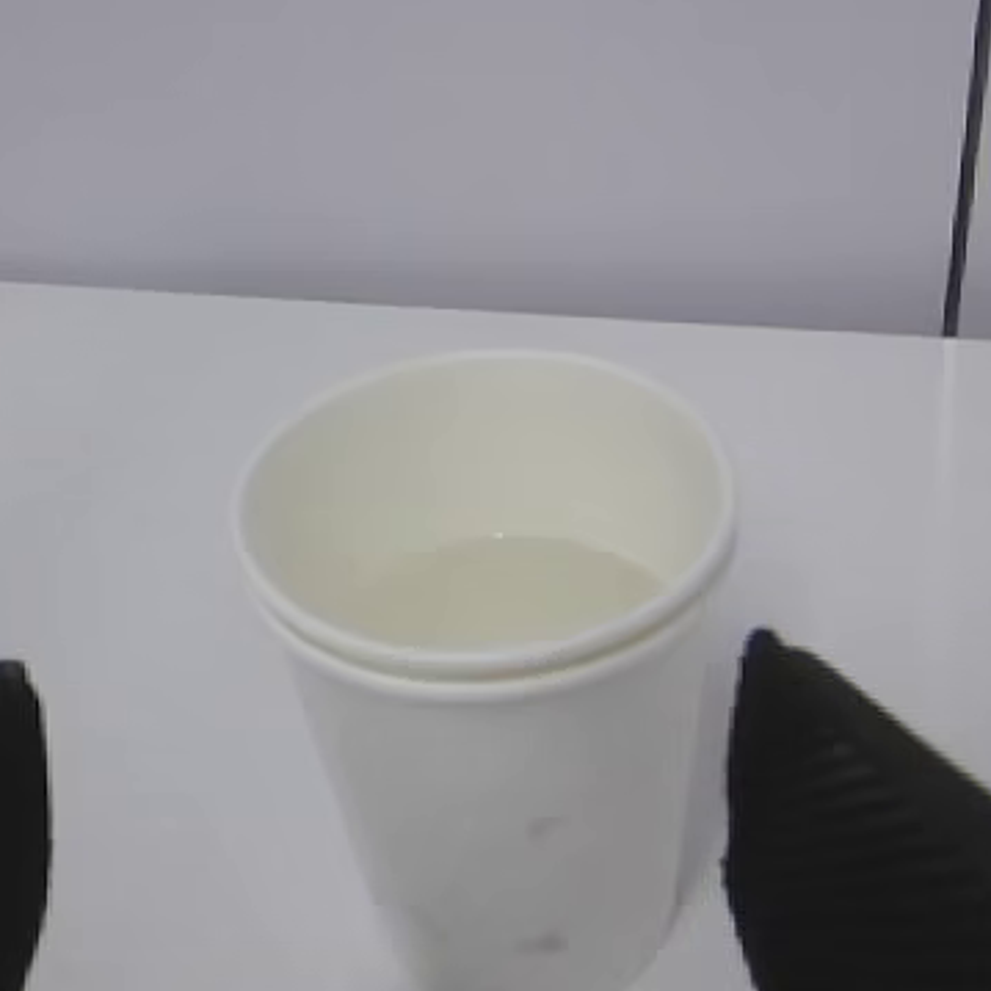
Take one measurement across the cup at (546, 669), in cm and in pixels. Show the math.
Real span ≈ 10.3 cm
Endpoints: (424, 360), (656, 947)
Span in pixels = √((656 − 424)² + (947 − 360)²) = 631 px
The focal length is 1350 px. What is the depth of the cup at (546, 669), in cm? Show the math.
Depth = focal length × real span ÷ span in pixels = 1350 × 10.3 ÷ 631 = 22.0 cm
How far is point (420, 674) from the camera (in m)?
0.166
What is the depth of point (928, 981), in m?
0.083
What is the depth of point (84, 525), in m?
0.352
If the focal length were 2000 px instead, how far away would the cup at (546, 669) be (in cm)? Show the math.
Depth = focal length × real span ÷ span in pixels = 2000 × 10.3 ÷ 631 = 32.6 cm
